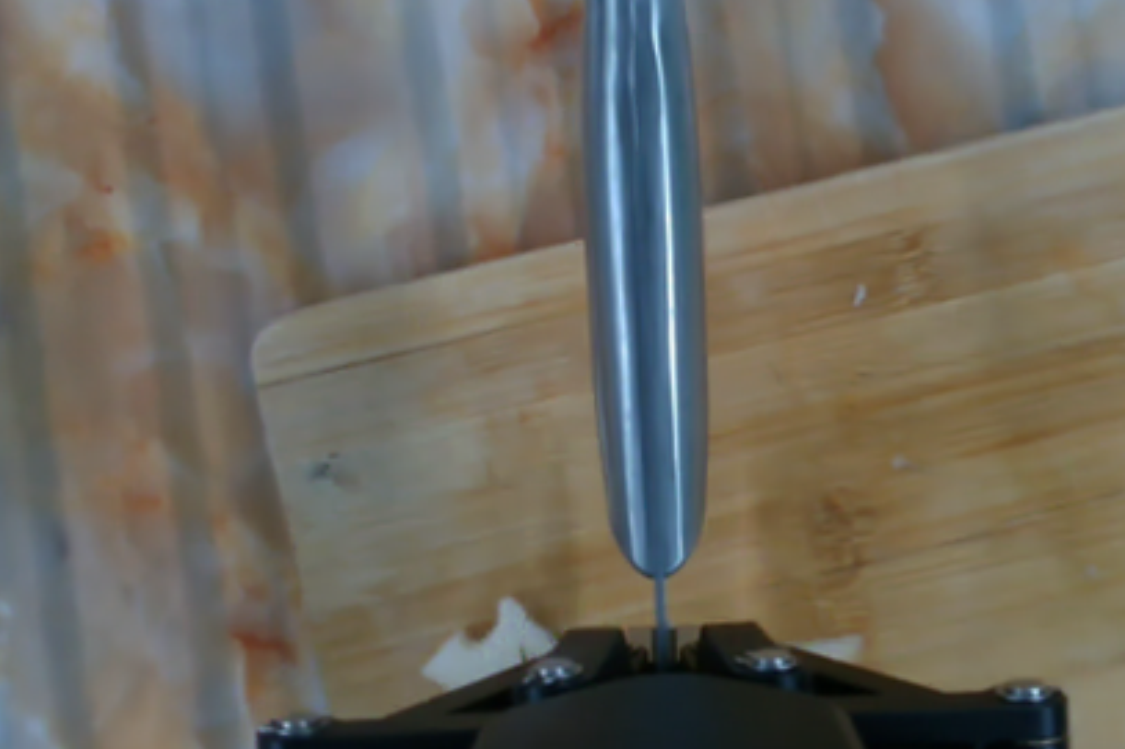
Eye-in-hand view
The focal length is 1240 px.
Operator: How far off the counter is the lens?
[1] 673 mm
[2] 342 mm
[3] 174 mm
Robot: 2
